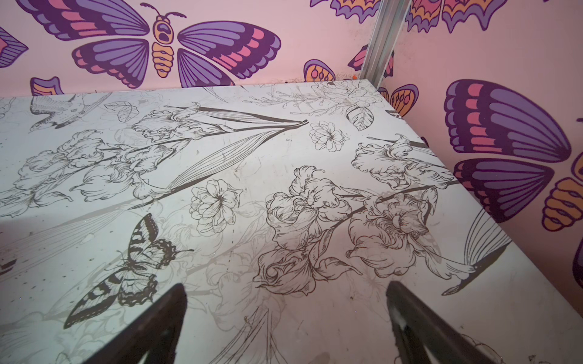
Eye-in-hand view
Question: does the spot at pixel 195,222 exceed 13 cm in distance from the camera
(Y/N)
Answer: Y

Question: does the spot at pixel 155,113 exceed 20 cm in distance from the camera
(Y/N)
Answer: Y

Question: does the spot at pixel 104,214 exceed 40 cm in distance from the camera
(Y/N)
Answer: N

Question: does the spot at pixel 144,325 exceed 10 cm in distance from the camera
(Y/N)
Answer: N

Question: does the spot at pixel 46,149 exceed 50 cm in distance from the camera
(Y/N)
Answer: N

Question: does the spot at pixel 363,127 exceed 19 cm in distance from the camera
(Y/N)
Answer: Y

